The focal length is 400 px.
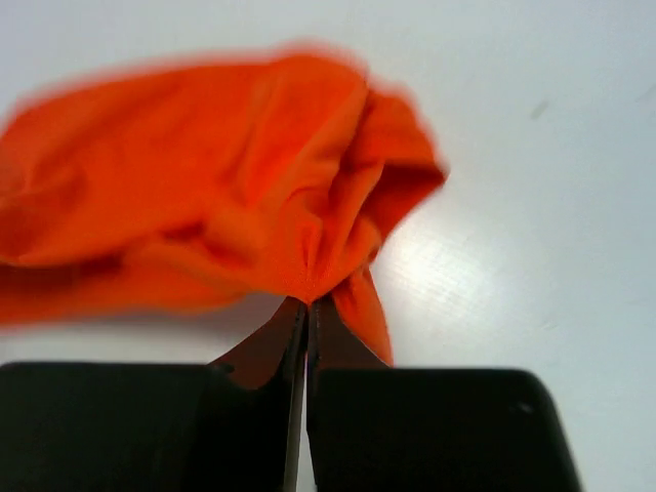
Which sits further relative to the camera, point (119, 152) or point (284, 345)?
point (119, 152)

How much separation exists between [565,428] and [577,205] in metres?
0.151

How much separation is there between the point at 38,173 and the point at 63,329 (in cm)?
12.4

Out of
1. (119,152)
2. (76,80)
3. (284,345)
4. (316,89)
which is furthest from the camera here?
(76,80)

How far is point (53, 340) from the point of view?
1.051 feet

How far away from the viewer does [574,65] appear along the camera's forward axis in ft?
0.996

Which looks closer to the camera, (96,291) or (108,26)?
(96,291)

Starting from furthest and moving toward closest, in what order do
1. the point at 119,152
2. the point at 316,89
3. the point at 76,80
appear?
the point at 76,80 → the point at 119,152 → the point at 316,89

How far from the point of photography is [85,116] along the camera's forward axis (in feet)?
1.004

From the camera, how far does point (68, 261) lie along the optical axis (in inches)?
10.67

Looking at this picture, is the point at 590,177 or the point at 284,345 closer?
the point at 284,345

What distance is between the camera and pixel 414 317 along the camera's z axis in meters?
0.282

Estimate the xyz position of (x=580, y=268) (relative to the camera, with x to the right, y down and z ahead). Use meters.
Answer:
(0.173, 0.011, 0.273)

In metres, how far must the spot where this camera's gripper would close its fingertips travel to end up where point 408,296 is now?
0.151

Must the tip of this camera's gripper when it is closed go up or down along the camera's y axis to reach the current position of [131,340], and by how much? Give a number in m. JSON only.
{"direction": "down", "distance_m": 0.052}

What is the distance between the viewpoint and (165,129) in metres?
0.296

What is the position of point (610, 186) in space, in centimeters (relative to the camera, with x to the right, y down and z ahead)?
(20.0, -4.7, 28.1)

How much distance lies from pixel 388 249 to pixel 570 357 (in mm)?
139

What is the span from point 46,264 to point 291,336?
9.95 inches

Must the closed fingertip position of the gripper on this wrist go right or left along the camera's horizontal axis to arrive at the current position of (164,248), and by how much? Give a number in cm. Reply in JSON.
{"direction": "left", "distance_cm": 9.6}

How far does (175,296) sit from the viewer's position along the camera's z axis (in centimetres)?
25.8

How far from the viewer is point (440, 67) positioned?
1.049 feet

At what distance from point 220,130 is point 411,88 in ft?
0.503

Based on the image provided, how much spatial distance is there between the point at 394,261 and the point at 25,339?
0.304m

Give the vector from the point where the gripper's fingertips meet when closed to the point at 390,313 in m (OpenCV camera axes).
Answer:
(0.050, 0.027, 0.136)

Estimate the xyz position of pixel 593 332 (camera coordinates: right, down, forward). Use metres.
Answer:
(0.176, 0.053, 0.263)

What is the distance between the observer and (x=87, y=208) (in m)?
0.283
